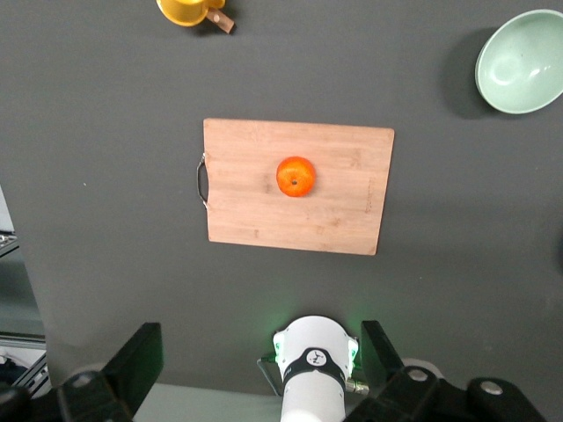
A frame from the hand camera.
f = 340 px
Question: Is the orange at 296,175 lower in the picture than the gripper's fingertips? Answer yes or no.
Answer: No.

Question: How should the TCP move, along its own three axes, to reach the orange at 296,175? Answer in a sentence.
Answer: Using the gripper's own axes, the move from the fingertips to the orange at 296,175 is 29 millimeters right, 92 millimeters up and 406 millimeters forward.

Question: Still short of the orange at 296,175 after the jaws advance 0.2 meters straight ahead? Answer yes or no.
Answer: Yes

